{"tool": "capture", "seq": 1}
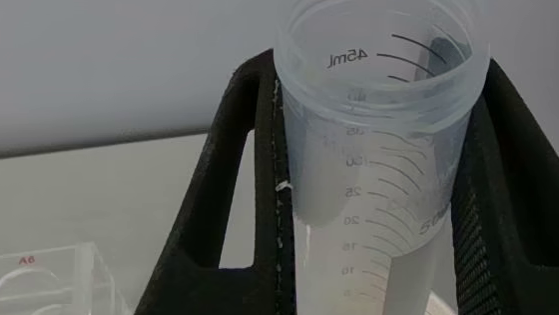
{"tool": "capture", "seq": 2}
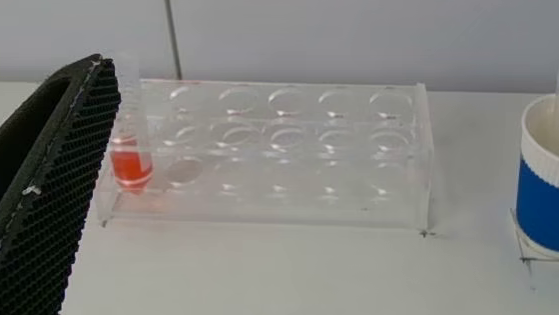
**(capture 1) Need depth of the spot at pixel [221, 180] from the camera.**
approx. 13.0 cm

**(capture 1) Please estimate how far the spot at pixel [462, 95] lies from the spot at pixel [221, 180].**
approx. 5.1 cm

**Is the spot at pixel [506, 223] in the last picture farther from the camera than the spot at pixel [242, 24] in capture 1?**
yes

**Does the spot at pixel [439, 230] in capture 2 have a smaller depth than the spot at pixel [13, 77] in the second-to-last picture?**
no

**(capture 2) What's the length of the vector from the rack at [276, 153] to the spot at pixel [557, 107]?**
approx. 21.4 cm

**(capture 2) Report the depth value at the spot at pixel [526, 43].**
approx. 57.1 cm

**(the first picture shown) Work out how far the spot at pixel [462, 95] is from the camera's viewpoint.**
approx. 12.8 cm

